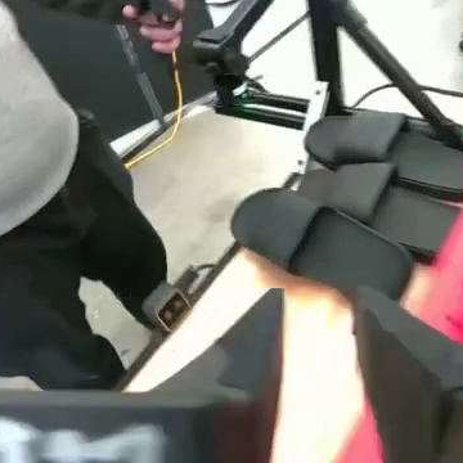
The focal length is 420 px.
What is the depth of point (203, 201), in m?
2.03
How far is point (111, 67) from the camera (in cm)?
227.5
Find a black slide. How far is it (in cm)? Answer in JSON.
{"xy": [359, 190], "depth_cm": 54.7}
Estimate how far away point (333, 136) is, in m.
0.64
